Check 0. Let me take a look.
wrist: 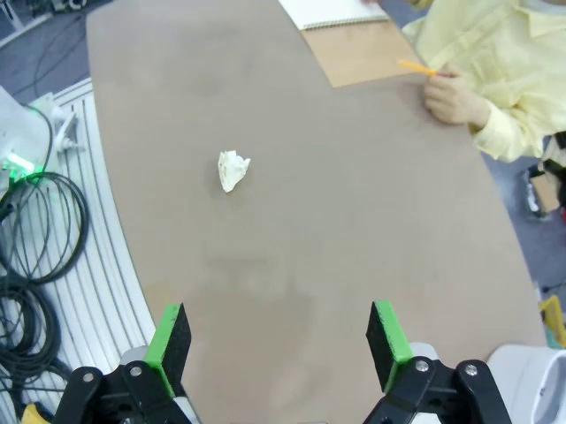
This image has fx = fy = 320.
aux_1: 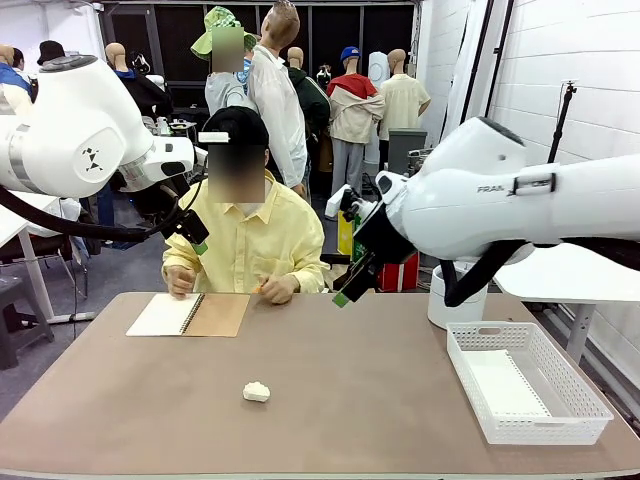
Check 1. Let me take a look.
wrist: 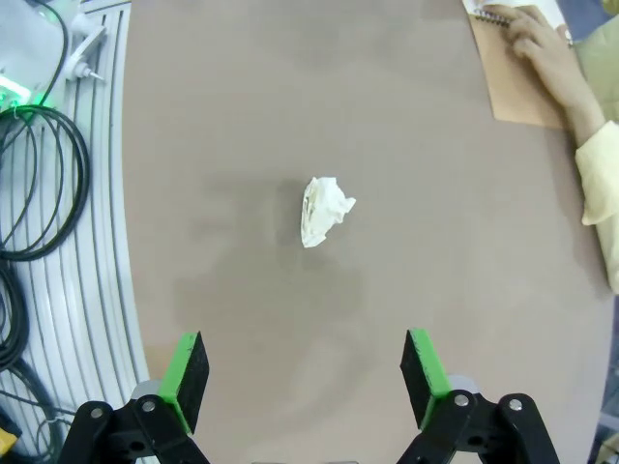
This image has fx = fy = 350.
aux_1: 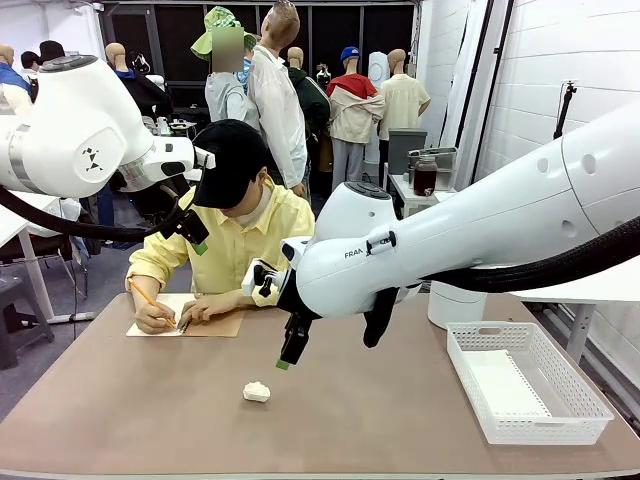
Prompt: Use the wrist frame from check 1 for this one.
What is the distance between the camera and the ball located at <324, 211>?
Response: 11.1 in

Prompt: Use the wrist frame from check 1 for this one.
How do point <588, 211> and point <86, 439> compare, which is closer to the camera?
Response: point <86, 439>

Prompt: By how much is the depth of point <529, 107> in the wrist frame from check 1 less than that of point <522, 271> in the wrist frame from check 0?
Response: 5.1 in

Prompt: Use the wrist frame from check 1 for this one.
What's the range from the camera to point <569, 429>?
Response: 14.2 in

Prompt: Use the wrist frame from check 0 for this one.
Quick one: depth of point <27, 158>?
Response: 19.3 in

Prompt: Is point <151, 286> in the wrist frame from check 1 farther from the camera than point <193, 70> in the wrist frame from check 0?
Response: no

